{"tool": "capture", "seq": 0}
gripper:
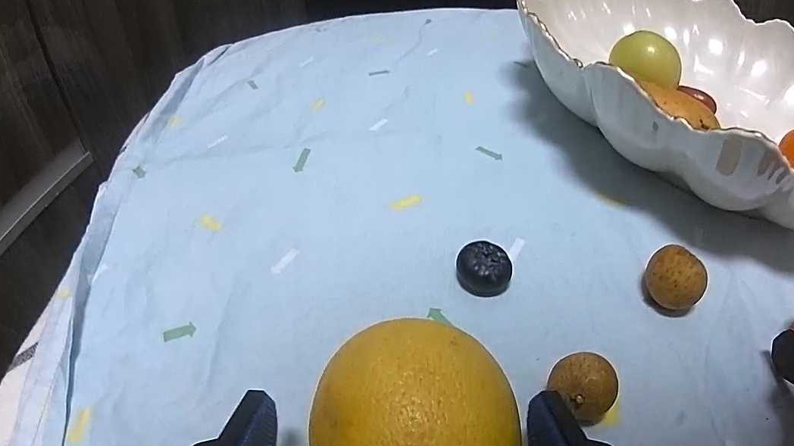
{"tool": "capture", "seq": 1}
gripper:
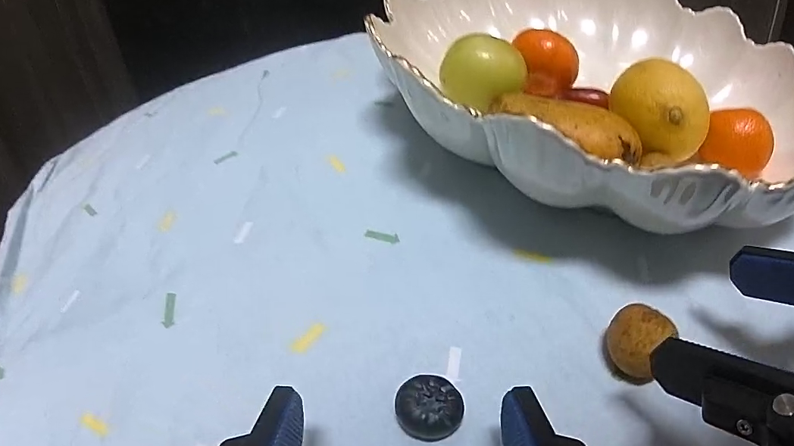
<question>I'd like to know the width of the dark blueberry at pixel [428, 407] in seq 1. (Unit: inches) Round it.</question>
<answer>1 inch</answer>
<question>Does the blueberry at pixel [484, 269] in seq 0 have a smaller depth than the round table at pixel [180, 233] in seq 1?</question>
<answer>yes</answer>
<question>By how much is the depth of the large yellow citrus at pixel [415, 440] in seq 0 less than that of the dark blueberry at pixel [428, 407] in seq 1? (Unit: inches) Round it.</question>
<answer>2 inches</answer>
